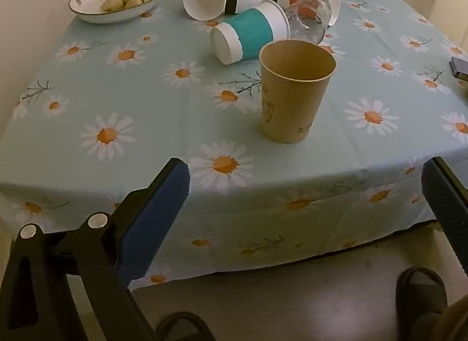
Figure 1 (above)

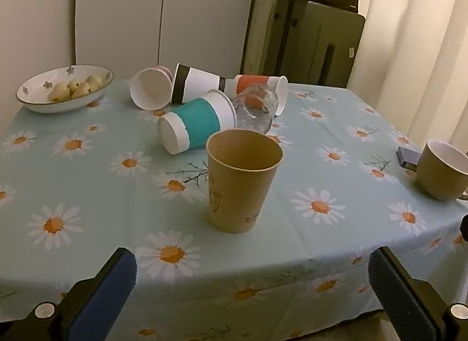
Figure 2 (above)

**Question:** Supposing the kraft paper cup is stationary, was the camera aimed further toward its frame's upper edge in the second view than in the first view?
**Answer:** yes

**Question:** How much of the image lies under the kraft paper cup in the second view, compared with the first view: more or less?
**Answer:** less

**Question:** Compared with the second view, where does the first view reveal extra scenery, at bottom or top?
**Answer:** bottom

